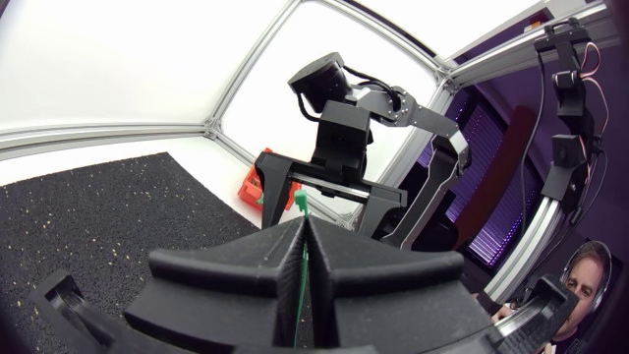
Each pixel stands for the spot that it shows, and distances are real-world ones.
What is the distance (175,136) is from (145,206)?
408 mm

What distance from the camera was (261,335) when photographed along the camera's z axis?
3.0 cm

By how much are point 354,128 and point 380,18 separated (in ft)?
2.79

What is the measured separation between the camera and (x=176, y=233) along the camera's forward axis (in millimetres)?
326

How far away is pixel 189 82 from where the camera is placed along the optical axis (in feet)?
2.04

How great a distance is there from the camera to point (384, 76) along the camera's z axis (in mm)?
796

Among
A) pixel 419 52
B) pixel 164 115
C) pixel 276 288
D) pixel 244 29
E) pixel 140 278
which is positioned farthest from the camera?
pixel 419 52

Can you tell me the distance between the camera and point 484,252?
229.4cm

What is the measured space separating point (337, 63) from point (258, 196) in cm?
41.5

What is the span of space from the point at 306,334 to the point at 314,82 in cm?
37.7

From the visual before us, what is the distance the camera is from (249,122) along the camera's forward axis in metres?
0.89

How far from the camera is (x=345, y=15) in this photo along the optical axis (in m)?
0.78

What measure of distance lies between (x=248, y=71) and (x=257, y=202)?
591 mm

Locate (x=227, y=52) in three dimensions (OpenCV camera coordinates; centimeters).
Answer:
(-28.2, -39.0, 70.6)

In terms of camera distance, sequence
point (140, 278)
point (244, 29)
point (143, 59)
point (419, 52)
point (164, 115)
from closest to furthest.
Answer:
1. point (140, 278)
2. point (143, 59)
3. point (164, 115)
4. point (244, 29)
5. point (419, 52)

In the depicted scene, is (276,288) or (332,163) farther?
(332,163)

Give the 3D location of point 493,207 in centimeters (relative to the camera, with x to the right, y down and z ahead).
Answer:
(197.4, 49.9, 167.4)

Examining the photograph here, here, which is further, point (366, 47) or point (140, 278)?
point (366, 47)

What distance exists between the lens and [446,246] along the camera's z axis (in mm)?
1297

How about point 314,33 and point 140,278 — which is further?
point 314,33

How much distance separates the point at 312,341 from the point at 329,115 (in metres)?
0.35

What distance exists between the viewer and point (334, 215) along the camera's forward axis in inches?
33.84

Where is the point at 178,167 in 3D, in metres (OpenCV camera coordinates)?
(-0.327, 0.019, 0.509)
